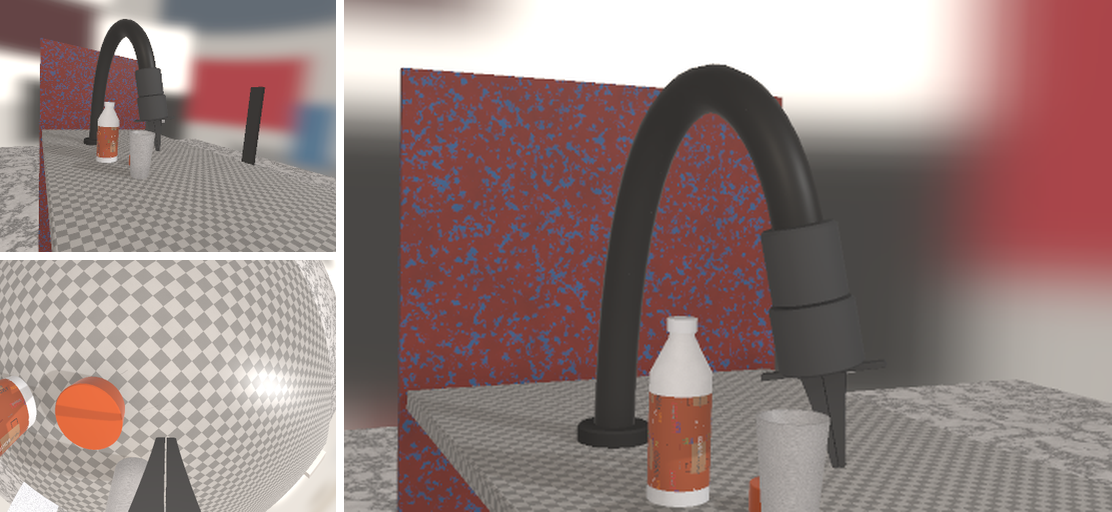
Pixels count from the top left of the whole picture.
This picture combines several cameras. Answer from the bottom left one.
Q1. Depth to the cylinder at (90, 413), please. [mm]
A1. 100

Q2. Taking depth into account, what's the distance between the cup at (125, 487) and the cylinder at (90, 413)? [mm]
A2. 70

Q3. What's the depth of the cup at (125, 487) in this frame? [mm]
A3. 103

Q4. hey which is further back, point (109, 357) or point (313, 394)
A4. point (313, 394)

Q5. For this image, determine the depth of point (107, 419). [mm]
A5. 103

